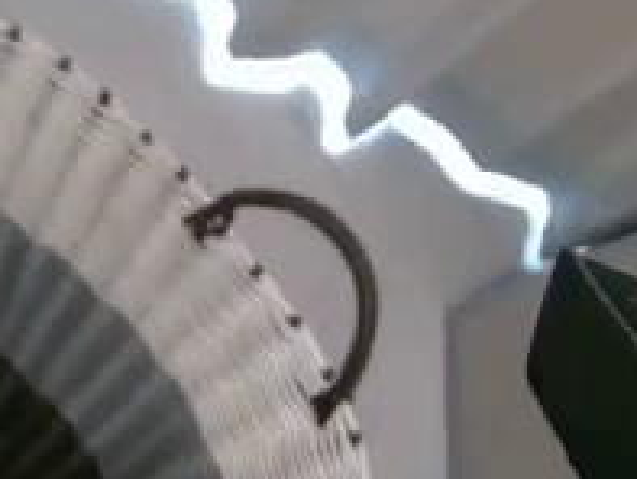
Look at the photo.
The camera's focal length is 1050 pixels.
Find the distance between pixel (431,250) and the camera.
(A) 1.52 meters
(B) 0.69 meters
A
Find the distance between pixel (130,322) and the camera.
(A) 1.40 meters
(B) 0.39 meters
(C) 0.74 meters
C
Find the distance between pixel (299,82) and the camera.
(A) 3.23 meters
(B) 1.48 meters
B
